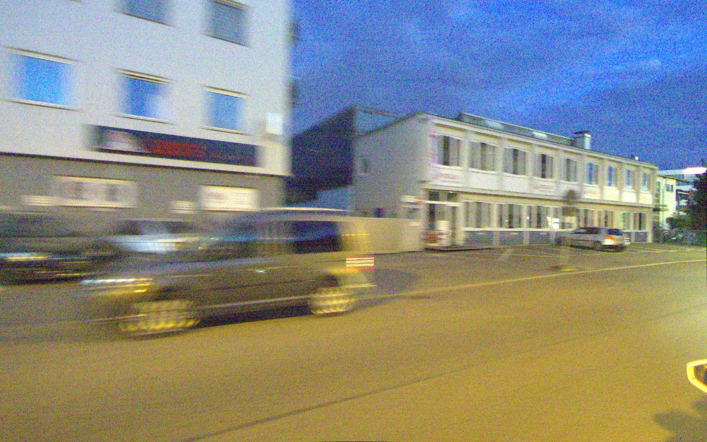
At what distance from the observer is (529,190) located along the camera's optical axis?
23564mm

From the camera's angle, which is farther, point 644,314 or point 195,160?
point 195,160

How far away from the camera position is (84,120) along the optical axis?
11513 mm

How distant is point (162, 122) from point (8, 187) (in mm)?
4678

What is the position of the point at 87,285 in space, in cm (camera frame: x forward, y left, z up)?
(762, 566, -125)

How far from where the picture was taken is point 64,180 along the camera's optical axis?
1159 cm

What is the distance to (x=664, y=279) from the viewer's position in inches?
436

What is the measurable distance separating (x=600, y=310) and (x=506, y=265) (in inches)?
277

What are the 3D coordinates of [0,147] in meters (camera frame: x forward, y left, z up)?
(10.52, 10.33, 2.12)

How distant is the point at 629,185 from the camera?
104ft

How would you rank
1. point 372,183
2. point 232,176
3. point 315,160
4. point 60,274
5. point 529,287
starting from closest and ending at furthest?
point 60,274
point 529,287
point 232,176
point 372,183
point 315,160

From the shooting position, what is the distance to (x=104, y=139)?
11659 mm

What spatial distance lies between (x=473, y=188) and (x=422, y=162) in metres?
3.80

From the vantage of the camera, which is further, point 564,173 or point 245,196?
point 564,173

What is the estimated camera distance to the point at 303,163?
1267 inches

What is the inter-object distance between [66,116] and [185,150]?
3.41 metres

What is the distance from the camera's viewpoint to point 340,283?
635cm

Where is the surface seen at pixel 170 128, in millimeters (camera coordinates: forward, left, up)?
(12782, 6539, 3212)

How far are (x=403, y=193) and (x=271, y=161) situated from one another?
27.1 ft

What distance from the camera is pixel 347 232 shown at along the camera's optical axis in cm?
658

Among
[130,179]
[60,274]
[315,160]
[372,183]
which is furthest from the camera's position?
[315,160]

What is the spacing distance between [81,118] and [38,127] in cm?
111

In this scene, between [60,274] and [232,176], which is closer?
[60,274]
